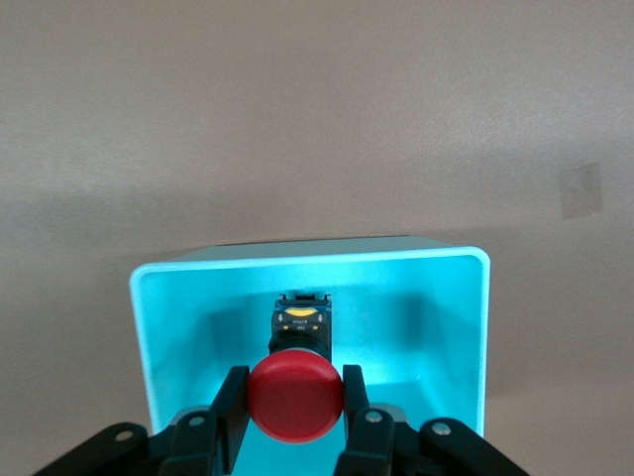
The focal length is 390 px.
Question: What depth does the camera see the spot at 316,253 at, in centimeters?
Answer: Estimated at 16.1 cm.

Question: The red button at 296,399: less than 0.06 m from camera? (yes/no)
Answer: No

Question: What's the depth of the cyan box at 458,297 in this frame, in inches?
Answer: I'd say 6.9 in.

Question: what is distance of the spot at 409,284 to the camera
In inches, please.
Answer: Looks like 8.7 in.

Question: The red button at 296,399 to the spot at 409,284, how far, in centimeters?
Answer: Straight line: 10.6 cm.

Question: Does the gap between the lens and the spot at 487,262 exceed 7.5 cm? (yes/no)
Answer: Yes

